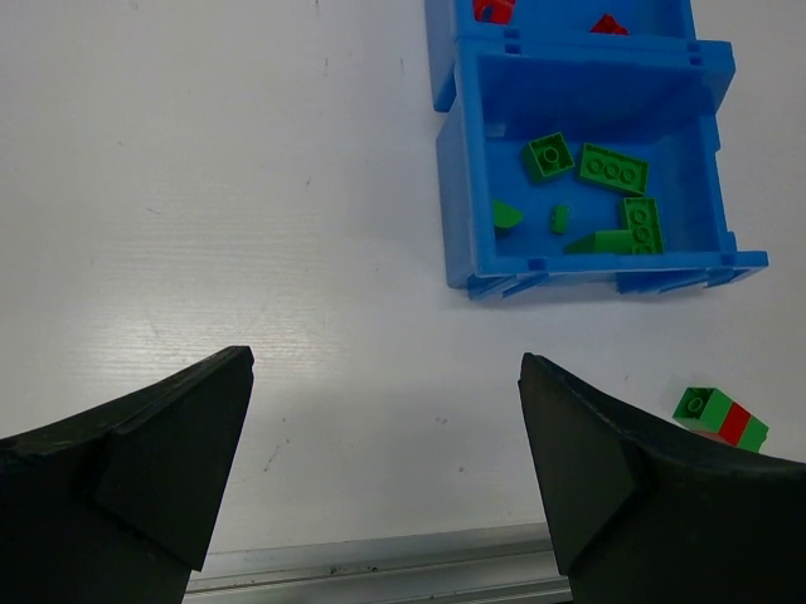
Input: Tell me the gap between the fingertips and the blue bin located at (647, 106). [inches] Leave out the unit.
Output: 13.7
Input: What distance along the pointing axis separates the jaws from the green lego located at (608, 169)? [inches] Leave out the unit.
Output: 11.0
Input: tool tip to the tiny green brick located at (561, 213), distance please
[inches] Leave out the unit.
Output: 12.2
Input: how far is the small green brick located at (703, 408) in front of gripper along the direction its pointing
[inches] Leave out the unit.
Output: 4.2
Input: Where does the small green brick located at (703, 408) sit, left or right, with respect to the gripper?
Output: right
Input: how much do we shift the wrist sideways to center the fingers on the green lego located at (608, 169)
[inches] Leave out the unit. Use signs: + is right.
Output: 7.1
